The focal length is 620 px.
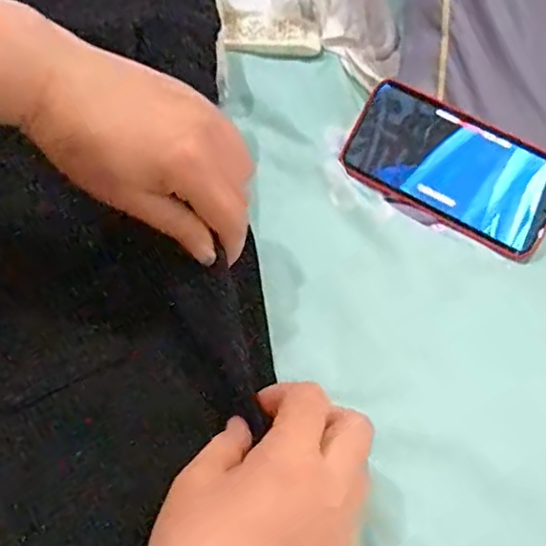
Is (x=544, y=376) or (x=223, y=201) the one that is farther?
(x=544, y=376)

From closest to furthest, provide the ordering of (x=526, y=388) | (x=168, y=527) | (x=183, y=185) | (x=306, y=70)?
(x=168, y=527) < (x=183, y=185) < (x=526, y=388) < (x=306, y=70)

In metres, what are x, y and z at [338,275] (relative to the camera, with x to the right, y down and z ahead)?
(0.044, 0.002, 0.411)

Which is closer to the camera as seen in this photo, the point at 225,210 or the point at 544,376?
the point at 225,210

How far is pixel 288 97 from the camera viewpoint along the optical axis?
1.685ft

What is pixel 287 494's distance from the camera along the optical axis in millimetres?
243

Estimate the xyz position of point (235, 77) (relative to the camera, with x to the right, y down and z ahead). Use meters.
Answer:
(-0.030, -0.159, 0.515)

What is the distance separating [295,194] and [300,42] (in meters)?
0.186

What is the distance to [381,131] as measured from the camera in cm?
47.5

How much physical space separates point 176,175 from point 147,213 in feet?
0.085

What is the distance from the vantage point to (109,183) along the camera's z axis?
312mm

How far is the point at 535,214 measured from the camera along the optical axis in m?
0.442

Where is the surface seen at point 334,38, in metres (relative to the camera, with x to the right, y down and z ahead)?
(0.054, -0.206, 0.551)

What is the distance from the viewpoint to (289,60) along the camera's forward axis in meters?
0.546

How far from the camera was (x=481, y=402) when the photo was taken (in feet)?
1.183

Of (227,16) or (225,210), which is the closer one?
(225,210)

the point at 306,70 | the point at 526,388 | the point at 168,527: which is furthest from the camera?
the point at 306,70

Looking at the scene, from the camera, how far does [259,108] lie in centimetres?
50.0

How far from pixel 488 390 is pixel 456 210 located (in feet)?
0.490

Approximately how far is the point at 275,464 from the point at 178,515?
0.045 meters

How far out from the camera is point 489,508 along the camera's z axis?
0.327m

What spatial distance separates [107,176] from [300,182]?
17.9 cm

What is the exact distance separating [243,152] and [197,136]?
0.111 ft
